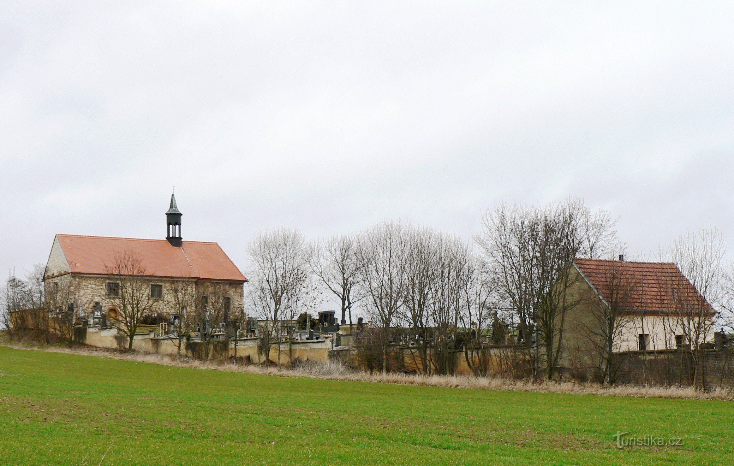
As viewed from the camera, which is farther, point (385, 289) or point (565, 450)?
point (385, 289)

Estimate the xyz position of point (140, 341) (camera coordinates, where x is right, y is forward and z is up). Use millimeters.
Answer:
(-16875, 52268, -8061)

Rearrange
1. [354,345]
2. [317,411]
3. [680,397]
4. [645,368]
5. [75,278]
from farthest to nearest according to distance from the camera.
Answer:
1. [75,278]
2. [354,345]
3. [645,368]
4. [680,397]
5. [317,411]

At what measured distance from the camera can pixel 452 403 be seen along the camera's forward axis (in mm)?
23336

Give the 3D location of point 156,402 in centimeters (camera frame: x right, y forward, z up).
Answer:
(-623, 2073, -503)

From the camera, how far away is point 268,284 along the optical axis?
57.1 meters

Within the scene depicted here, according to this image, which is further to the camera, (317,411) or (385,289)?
(385,289)

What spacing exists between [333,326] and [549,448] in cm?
3482

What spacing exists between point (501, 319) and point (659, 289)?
848cm

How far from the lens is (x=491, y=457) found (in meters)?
13.3

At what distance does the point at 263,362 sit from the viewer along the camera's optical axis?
157 ft

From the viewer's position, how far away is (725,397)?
26114mm

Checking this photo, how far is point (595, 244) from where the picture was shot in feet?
130

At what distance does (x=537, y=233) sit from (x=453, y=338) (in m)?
8.73

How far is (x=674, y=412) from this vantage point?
20.7 meters

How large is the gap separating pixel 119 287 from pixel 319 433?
44551 mm

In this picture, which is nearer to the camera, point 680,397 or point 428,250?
point 680,397

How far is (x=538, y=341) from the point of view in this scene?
3766 cm

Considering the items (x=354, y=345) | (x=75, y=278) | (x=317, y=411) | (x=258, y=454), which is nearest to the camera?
(x=258, y=454)

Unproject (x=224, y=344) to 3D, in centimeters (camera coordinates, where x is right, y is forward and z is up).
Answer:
(-997, 4923, -780)

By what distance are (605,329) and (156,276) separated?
46.4 meters

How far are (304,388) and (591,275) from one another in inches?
664

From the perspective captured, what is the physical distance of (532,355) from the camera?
37801 mm
